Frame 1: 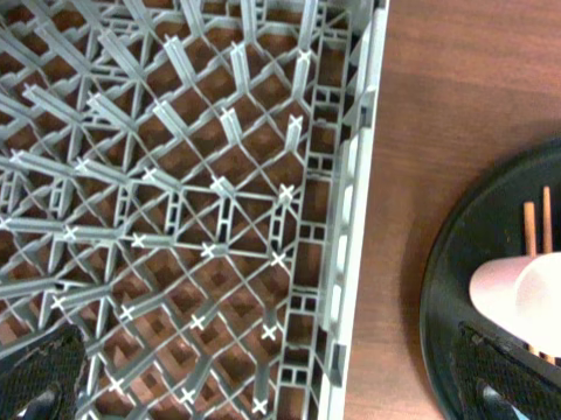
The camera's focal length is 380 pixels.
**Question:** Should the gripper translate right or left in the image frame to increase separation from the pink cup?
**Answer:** Left

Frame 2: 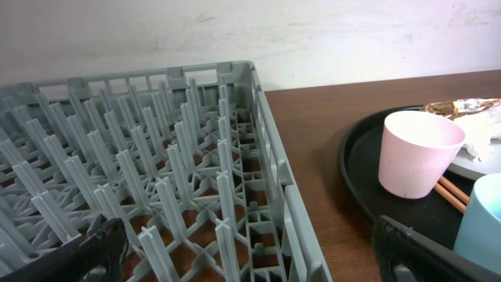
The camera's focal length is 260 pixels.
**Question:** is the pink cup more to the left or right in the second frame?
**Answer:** Right

